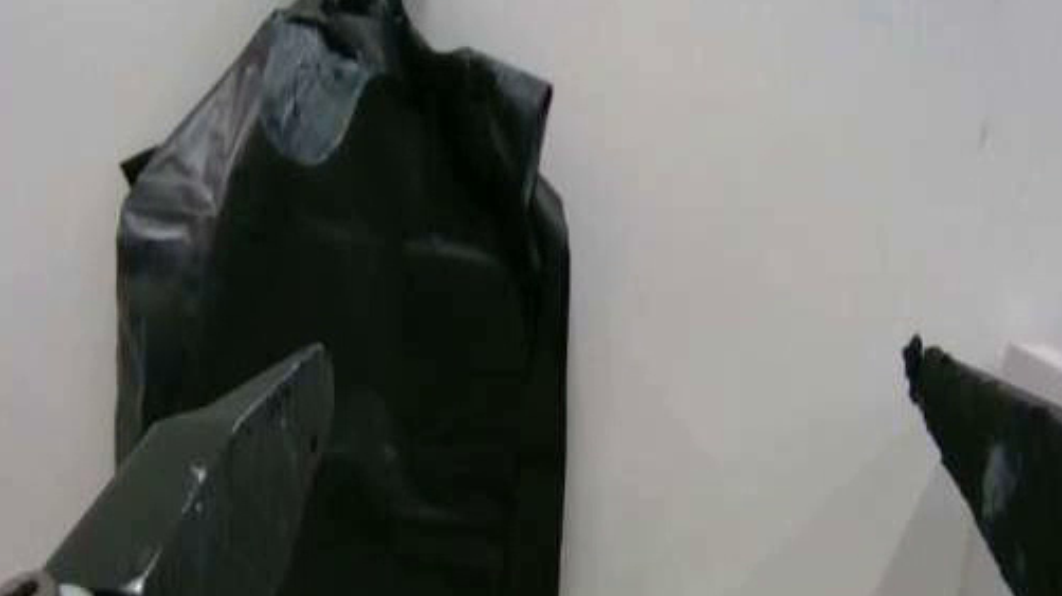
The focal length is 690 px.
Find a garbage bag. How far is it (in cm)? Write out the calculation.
Position in the image: (350, 201)
Opposite edges: (116, 285), (567, 290)
Apparent size = sqrt((567 - 116)^2 + (290 - 285)^2) = 451 px
True size: about 30.1 cm
Distance = focal length * true size / apparent size = 690 * 30.1 / 451 = 46.1 cm
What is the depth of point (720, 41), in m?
0.48
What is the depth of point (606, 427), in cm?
51.8
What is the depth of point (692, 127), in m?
0.48
